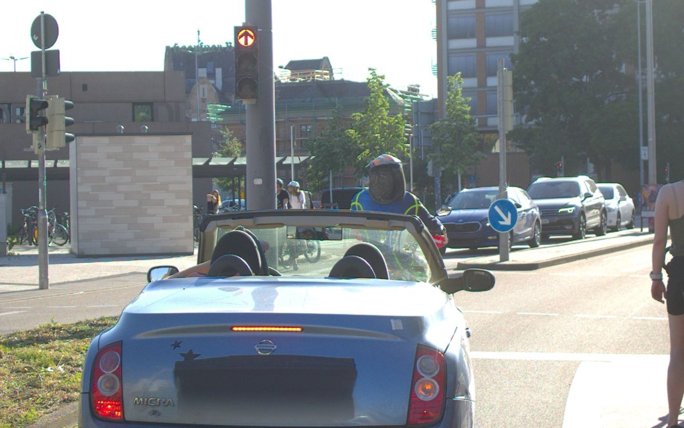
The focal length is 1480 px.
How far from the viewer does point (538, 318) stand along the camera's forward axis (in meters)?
17.2

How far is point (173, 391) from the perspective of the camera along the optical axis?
5822mm

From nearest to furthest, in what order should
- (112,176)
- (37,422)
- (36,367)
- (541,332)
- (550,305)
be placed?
(37,422) → (36,367) → (541,332) → (550,305) → (112,176)

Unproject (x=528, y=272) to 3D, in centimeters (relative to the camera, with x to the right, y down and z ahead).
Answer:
(314, 99, 2500)

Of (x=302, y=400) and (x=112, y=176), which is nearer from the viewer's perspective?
(x=302, y=400)

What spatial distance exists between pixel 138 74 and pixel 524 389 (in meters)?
62.3

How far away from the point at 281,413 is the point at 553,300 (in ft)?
46.6

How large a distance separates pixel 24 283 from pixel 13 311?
609 centimetres

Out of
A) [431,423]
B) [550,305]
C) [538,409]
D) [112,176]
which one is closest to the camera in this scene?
[431,423]

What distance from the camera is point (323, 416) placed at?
5764mm

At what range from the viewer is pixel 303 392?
591 centimetres

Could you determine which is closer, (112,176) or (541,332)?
(541,332)

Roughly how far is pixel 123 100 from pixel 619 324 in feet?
189

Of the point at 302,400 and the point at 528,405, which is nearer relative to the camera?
the point at 302,400

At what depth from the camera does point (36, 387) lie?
10.3 meters

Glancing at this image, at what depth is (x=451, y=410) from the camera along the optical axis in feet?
19.0

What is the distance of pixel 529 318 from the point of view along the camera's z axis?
676 inches

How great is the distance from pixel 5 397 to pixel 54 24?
15.5 meters

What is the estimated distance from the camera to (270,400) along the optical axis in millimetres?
5790

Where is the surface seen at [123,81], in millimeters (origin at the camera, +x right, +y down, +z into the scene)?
(-10646, -6396, 71930)

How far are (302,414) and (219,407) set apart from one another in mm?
333

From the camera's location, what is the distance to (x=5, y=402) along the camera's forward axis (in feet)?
31.8

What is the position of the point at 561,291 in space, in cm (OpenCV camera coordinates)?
(315, 110, 2128)
